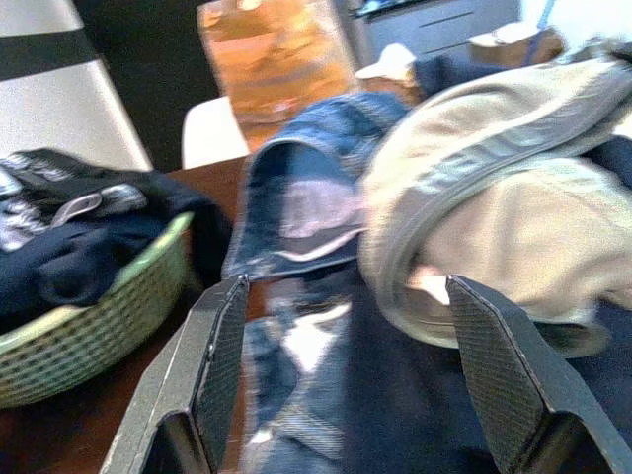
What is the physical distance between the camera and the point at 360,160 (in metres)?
0.252

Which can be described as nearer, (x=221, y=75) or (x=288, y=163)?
(x=288, y=163)

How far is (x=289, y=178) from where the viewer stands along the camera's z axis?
33.4 cm

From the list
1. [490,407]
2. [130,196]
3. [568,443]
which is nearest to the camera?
[568,443]

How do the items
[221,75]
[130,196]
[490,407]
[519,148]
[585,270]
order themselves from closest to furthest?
[490,407] → [585,270] → [519,148] → [130,196] → [221,75]

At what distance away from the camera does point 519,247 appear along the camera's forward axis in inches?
6.67

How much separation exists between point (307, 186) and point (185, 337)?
0.259 m

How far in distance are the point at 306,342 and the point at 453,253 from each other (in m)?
0.107

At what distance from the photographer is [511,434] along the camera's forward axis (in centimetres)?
7.7

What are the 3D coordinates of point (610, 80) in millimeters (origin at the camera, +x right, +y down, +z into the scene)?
(154, -80, 209)

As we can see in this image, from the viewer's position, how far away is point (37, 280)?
249 mm

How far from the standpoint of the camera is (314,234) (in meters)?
0.328

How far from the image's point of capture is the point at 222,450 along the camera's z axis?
0.268 feet

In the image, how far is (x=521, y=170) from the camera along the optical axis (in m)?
0.184

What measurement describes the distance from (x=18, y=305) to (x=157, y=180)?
17.8cm

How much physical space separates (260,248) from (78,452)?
19.5 centimetres

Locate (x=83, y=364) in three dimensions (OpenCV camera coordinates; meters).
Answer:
(-0.183, 0.104, 0.312)

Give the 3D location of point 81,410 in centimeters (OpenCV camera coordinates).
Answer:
(-18.6, 14.0, 31.3)

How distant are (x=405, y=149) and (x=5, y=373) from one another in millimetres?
296

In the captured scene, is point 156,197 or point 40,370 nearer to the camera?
point 40,370

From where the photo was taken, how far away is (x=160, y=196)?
1.176 feet

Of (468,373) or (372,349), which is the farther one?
(372,349)

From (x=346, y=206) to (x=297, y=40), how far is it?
243 mm
